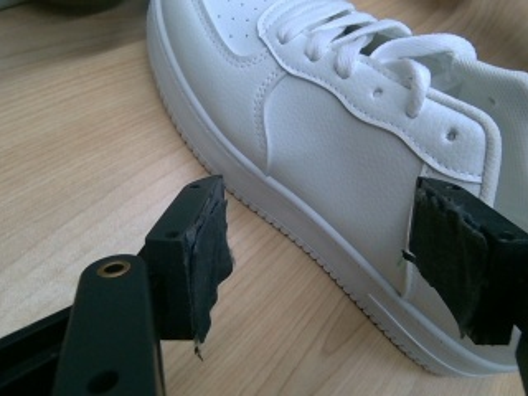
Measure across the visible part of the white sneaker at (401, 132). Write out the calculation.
Real size: about 11.7 cm
Opposite edges: (298, 244), (474, 54)
Apparent size = sqrt((474 - 298)^2 + (244 - 54)^2) = 259 px
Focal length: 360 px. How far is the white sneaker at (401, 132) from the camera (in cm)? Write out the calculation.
Distance = focal length * real size / apparent size = 360 * 11.7 / 259 = 16.3 cm
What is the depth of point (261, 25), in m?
0.159
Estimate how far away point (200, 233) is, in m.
0.079
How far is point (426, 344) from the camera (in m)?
0.167
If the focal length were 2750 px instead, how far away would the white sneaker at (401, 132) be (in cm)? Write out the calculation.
Distance = focal length * real size / apparent size = 2750 * 11.7 / 259 = 124.2 cm
